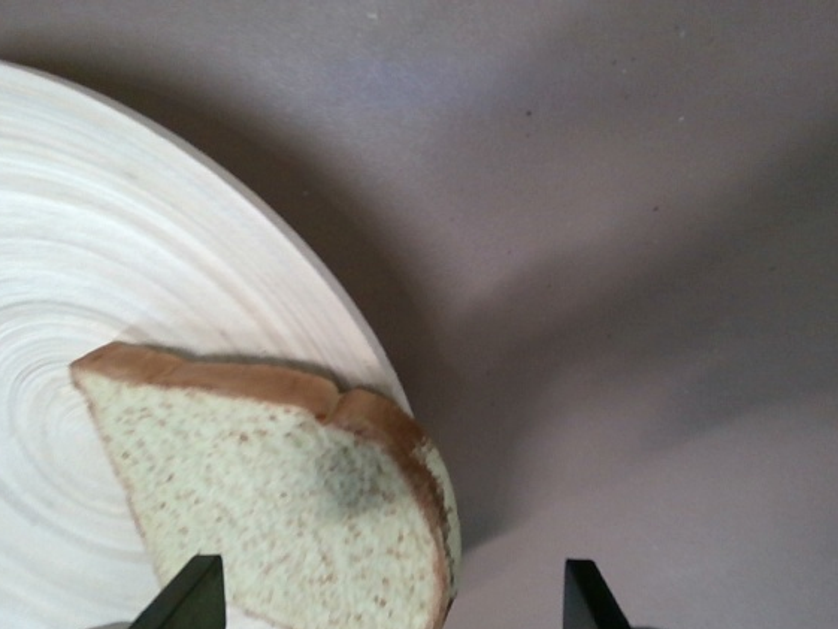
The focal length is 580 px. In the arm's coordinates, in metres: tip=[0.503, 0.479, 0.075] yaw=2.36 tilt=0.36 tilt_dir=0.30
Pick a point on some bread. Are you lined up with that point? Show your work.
Bread: at (269, 469)
Spot straight below the gripper: (409, 535)
Offset right in the image ~ -0.048 m
Offset up in the image ~ 0.013 m
Image right, in the arm's axes = (cos(yaw), sin(yaw)) = (cos(2.36), sin(2.36)) = (-0.710, 0.704)
Image up, in the arm's axes = (-sin(yaw), cos(yaw)) = (-0.704, -0.710)
Move = offset right * image right + offset up * image up = -0.048 * (-0.710, 0.704) + 0.013 * (-0.704, -0.710) = (0.025, -0.043) m
Target = tip + move = (0.503, 0.479) + (0.025, -0.043) = (0.528, 0.436) m
Distance to move = sqrt(0.025**2 + (-0.043)**2) = 0.050 m
Lined up (within 0.02 m)? 0.050 >= 0.02, so no
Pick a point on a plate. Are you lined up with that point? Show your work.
Plate: at (102, 232)
Spot straight below the gripper: (409, 535)
Offset right in the image ~ -0.106 m
Offset up in the image ~ 0.083 m
Image right, in the arm's axes = (cos(yaw), sin(yaw)) = (cos(2.36), sin(2.36)) = (-0.710, 0.704)
Image up, in the arm's axes = (-sin(yaw), cos(yaw)) = (-0.704, -0.710)
Move = offset right * image right + offset up * image up = -0.106 * (-0.710, 0.704) + 0.083 * (-0.704, -0.710) = (0.017, -0.134) m
Target = tip + move = (0.503, 0.479) + (0.017, -0.134) = (0.520, 0.345) m
Distance to move = sqrt(0.017**2 + (-0.134)**2) = 0.135 m
Lined up (within 0.02 m)? 0.135 >= 0.02, so no
